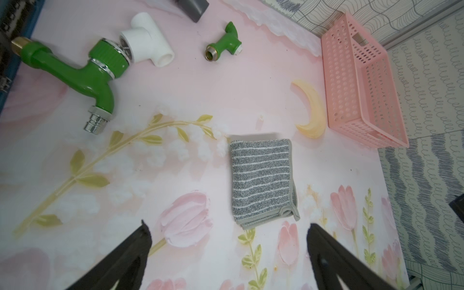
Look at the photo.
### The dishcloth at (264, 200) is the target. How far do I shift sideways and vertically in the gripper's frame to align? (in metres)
0.062 m to the right, then 0.127 m down

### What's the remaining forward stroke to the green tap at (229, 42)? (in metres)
around 0.300 m

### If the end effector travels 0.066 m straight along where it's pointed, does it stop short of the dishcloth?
yes

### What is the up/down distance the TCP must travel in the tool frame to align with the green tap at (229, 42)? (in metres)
0.105 m up

